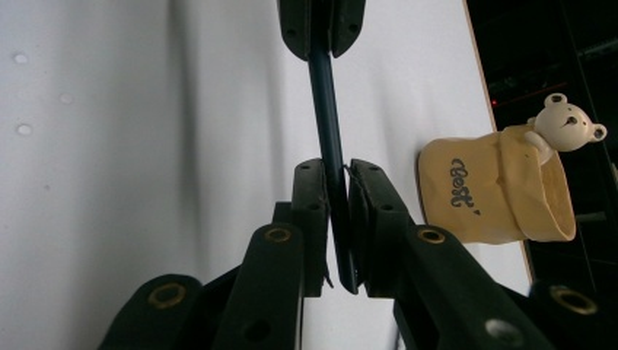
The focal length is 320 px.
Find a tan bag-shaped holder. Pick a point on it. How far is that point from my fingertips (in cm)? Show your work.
Where the fingertips would meet: pixel (333, 193), depth: about 11.2 cm
Tan bag-shaped holder: pixel (496, 199), depth: about 19.2 cm
Ahead = object depth - fingertip depth = 19.2 - 11.2 = 8.0 cm
Right of the fingertips: about 10.6 cm
Down from the fingertips: about 0.8 cm
Total distance = sqrt(ahead^2 + right^2 + down^2) = sqrt(8.0^2 + 10.6^2 + 0.8^2) = 13.3 cm
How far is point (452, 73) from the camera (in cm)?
34.7
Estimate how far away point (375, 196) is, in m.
0.078
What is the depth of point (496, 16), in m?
1.202
